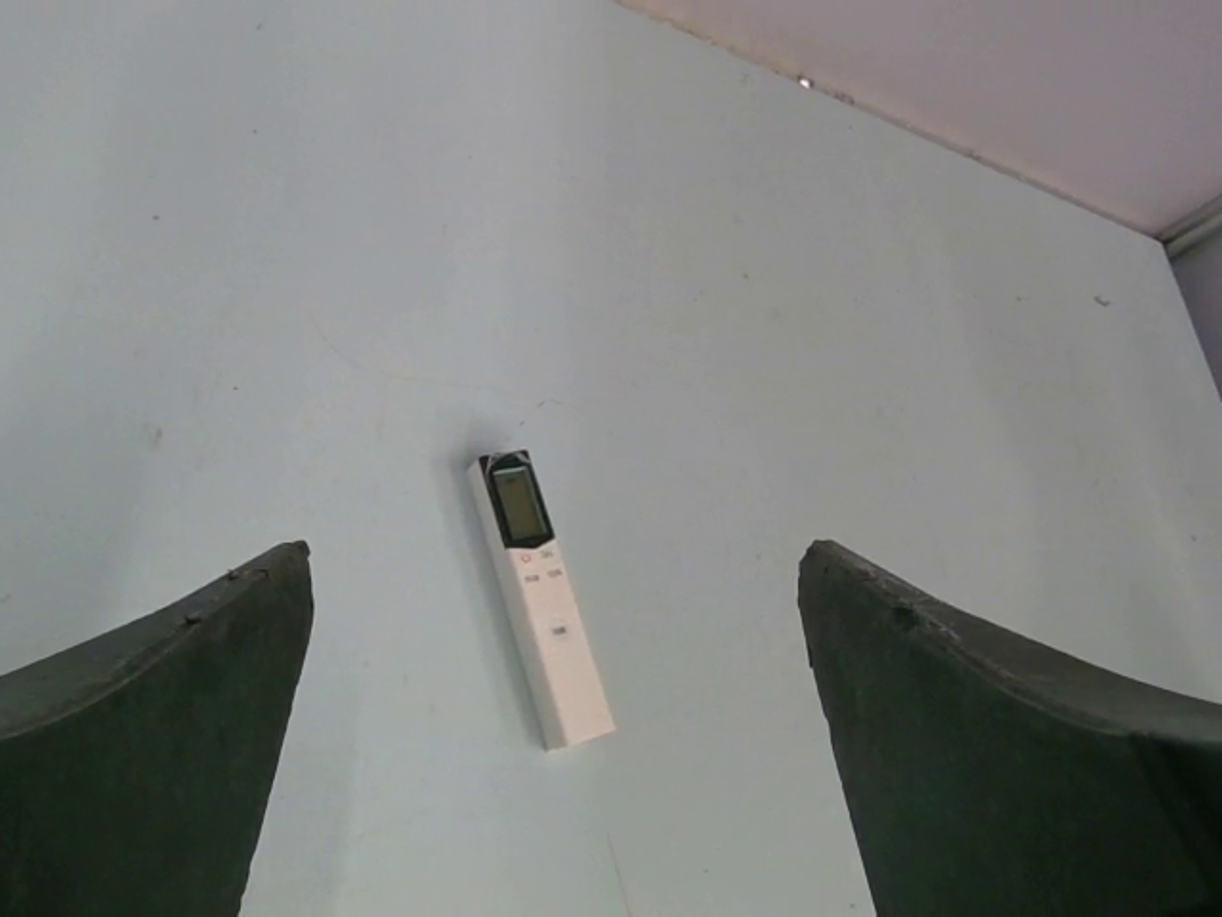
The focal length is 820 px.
1. How wide does the remote control @ <541, 597> measure? Measure in cm. Reply in plain English.
The width across the remote control @ <541, 597> works out to 3.5 cm.
2. How long is the remote control @ <541, 597> at its longest point? Measure in cm. Reply in plain English.
At full length, the remote control @ <541, 597> measures close to 15.0 cm.
